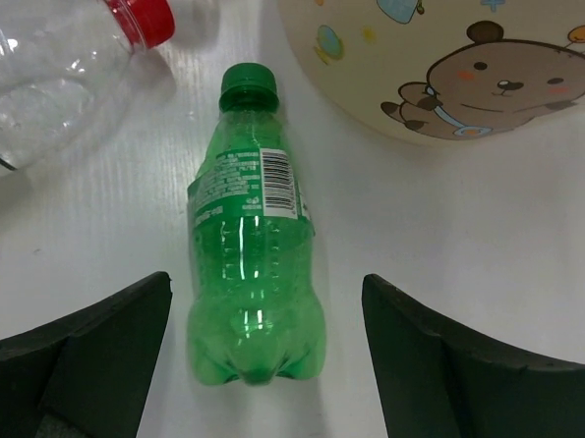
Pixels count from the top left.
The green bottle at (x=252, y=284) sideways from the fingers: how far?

left: 0.005 m

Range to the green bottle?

roughly 0.158 m

